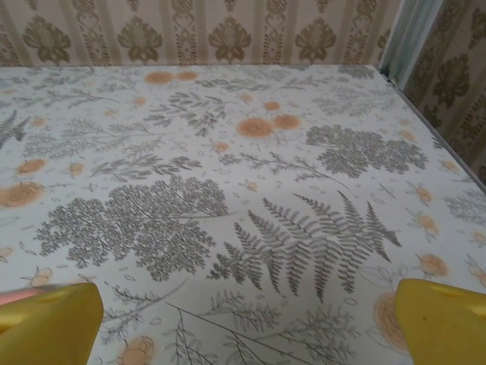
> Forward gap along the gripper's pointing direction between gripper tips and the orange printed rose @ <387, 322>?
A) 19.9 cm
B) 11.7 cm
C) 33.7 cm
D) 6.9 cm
D) 6.9 cm
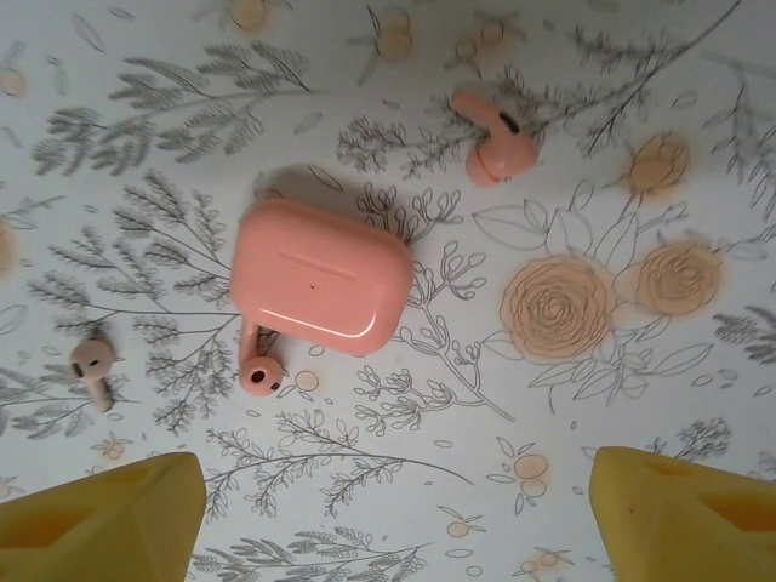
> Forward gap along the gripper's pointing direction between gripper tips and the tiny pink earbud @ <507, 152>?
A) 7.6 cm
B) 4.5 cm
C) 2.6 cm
A) 7.6 cm
